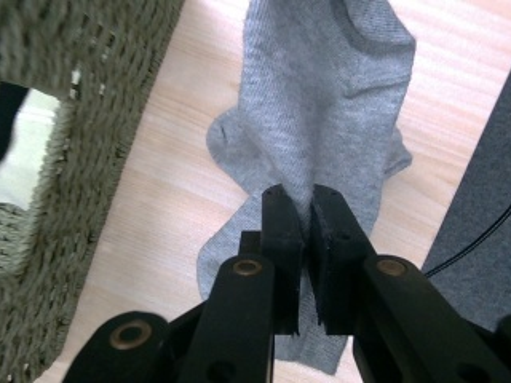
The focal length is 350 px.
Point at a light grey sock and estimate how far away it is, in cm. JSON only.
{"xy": [347, 141], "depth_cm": 15.9}
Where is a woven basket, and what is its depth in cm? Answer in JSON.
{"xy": [77, 50], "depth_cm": 13.7}
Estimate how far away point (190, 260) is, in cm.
22.0
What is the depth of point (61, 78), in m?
0.135
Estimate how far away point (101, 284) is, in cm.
22.7
